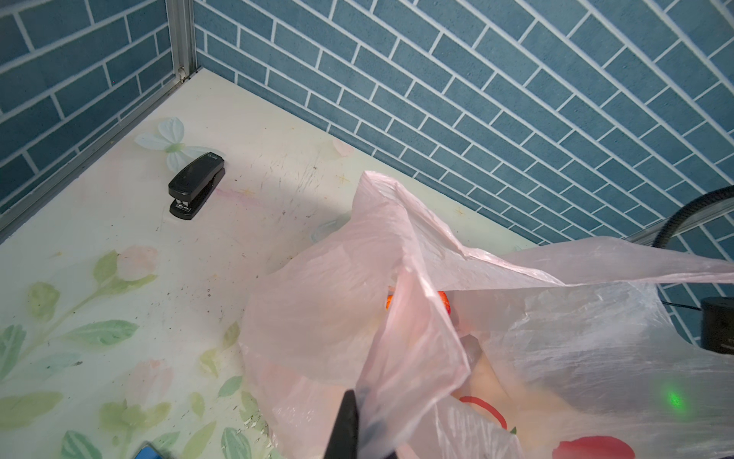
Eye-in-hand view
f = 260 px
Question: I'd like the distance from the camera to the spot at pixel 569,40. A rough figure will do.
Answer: The camera is separated from the spot at pixel 569,40 by 45 cm.

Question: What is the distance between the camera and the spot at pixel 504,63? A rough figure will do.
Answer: The camera is separated from the spot at pixel 504,63 by 48 cm.

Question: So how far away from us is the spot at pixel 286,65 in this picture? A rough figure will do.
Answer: The camera is separated from the spot at pixel 286,65 by 54 cm.

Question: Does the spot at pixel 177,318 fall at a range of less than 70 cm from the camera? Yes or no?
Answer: yes

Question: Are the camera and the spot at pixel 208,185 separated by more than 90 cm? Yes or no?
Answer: no

